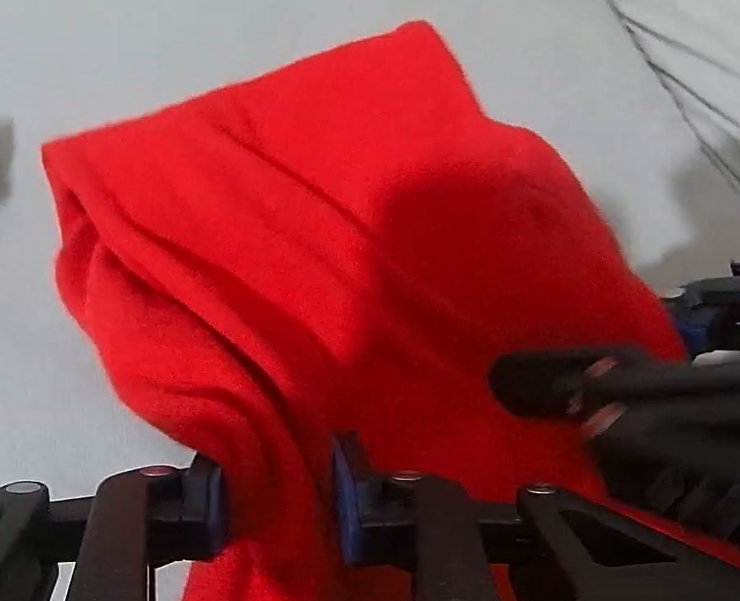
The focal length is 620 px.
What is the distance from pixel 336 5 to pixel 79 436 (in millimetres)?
293

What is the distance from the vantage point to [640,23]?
1.338 ft

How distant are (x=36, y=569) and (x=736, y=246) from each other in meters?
0.33

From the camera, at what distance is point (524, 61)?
346mm

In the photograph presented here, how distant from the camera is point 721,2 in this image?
38.0 centimetres

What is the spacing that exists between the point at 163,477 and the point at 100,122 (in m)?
0.24

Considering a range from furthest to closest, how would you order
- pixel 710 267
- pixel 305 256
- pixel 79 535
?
pixel 710 267
pixel 305 256
pixel 79 535

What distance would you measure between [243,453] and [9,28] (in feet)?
1.12

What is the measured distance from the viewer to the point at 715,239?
28.6 centimetres

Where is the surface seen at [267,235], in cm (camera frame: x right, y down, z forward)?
(-3.2, -2.1, 19.5)

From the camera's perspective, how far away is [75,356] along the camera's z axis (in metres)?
0.20

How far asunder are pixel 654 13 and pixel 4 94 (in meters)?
0.45

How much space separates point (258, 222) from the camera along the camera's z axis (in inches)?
7.75

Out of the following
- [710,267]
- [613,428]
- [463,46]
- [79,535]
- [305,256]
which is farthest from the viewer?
[463,46]

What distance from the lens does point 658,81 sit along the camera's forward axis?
368 millimetres

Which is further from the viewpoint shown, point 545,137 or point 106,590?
point 545,137

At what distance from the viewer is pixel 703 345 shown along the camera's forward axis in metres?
0.15

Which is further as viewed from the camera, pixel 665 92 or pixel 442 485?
pixel 665 92

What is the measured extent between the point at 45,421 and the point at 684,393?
7.32 inches

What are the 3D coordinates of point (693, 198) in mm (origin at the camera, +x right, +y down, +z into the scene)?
(175, -55, 301)

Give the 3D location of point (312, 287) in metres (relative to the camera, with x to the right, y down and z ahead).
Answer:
(-0.017, -0.004, 0.187)

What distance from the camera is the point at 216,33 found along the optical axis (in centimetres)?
32.9

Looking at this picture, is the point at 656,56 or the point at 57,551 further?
the point at 656,56
